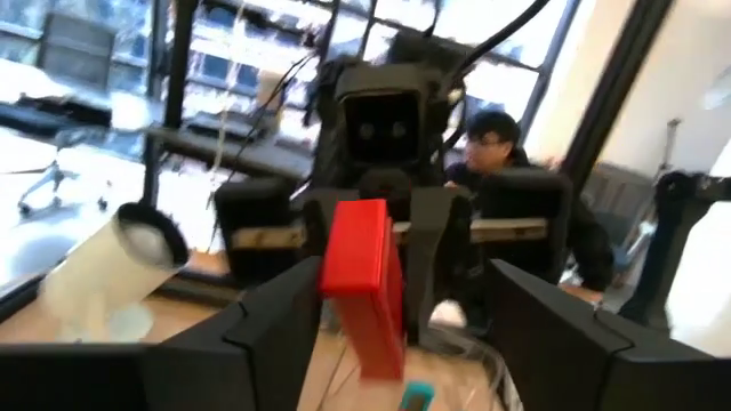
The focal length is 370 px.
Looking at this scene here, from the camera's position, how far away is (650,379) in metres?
0.051

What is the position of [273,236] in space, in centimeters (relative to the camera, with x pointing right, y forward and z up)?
(-5.4, 21.0, -1.6)

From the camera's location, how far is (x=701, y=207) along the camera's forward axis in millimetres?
631

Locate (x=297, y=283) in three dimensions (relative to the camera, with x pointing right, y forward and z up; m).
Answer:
(-0.016, 0.085, -0.017)

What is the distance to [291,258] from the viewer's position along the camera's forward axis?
223mm

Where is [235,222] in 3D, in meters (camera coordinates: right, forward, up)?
(-0.074, 0.207, -0.007)

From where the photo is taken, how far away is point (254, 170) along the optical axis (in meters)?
0.946

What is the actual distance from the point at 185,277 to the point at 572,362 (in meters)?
0.683

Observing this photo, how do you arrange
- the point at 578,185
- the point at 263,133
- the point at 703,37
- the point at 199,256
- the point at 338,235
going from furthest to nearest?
the point at 703,37, the point at 263,133, the point at 199,256, the point at 578,185, the point at 338,235

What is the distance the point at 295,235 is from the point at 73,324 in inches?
16.99

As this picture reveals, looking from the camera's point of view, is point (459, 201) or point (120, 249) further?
point (120, 249)

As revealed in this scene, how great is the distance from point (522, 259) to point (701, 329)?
3375mm

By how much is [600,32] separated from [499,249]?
3394mm

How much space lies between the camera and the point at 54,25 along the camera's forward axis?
7.535ft

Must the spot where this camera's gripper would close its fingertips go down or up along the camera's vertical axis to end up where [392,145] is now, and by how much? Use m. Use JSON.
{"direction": "up", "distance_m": 0.055}

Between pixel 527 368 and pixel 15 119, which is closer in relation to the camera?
pixel 527 368

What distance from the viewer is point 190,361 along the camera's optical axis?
4.3 cm

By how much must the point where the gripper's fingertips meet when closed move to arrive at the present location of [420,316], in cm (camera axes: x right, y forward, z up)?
(0.9, 2.9, -2.1)

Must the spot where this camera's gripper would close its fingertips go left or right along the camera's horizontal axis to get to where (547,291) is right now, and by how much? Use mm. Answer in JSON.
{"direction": "right", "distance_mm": 30}

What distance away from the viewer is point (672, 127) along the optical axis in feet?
9.661

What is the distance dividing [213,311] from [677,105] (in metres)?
3.656

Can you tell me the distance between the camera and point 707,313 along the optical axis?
2566 millimetres

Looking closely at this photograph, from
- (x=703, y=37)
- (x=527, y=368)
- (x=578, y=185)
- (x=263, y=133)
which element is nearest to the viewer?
(x=527, y=368)

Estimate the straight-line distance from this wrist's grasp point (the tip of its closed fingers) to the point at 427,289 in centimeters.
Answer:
4.3

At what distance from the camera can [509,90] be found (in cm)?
326.8

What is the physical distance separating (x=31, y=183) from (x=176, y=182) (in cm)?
91.9

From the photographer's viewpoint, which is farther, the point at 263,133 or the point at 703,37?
the point at 703,37
